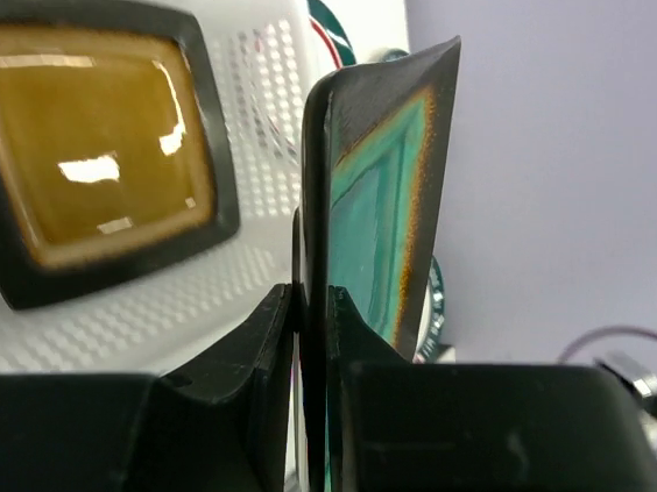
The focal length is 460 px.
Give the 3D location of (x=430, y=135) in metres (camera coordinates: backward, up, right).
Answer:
(-0.211, 0.051, 0.047)

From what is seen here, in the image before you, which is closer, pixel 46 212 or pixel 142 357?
pixel 46 212

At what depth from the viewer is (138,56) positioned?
33.4 centimetres

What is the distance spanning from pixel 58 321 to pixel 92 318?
0.077 feet

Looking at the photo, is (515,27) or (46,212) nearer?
(46,212)

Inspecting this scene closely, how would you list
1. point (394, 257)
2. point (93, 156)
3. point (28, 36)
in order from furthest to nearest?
point (93, 156) > point (28, 36) > point (394, 257)

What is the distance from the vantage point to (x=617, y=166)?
25.04 inches

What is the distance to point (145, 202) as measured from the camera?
35.0cm

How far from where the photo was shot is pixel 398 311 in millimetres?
252

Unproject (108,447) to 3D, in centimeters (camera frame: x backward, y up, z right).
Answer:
(-3.3, -1.5, -1.6)

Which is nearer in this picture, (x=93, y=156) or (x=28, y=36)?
(x=28, y=36)

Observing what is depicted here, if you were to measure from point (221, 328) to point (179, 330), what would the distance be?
0.149ft

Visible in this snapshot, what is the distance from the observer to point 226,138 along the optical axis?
0.403 meters

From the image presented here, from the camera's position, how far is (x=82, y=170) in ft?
1.023

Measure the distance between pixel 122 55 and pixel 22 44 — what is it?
0.065m

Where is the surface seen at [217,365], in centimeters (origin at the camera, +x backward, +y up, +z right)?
(-8.1, -2.1, -2.0)

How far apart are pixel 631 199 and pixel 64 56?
69.4cm

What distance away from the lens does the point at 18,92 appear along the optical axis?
277mm

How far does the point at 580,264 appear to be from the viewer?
0.692 m

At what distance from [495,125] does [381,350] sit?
0.711 m

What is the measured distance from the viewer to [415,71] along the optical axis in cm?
17.6

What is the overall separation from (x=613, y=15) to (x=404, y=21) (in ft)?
0.940

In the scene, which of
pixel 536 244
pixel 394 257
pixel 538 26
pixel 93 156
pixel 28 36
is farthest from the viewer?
pixel 536 244
